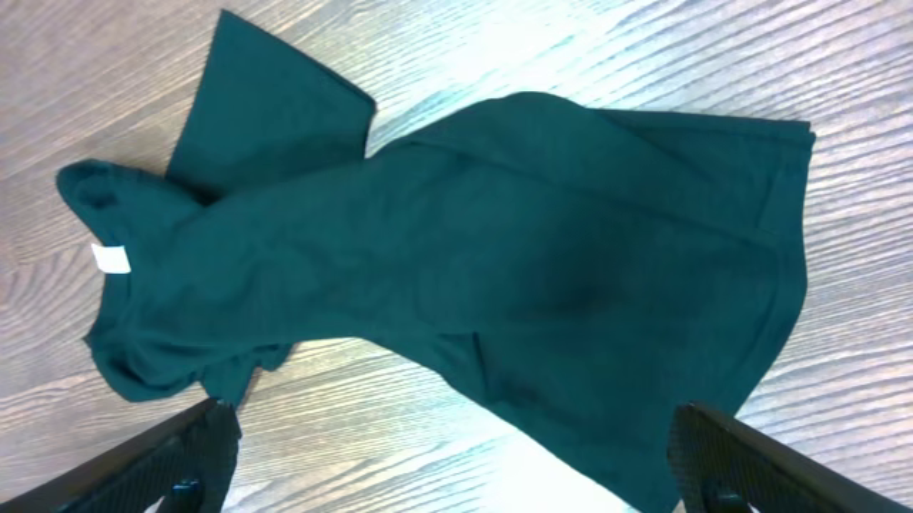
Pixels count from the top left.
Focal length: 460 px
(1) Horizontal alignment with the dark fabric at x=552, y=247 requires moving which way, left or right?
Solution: Right.
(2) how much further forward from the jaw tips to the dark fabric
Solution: Approximately 26.0 cm.
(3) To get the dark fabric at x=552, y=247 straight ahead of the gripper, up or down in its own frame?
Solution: Down.
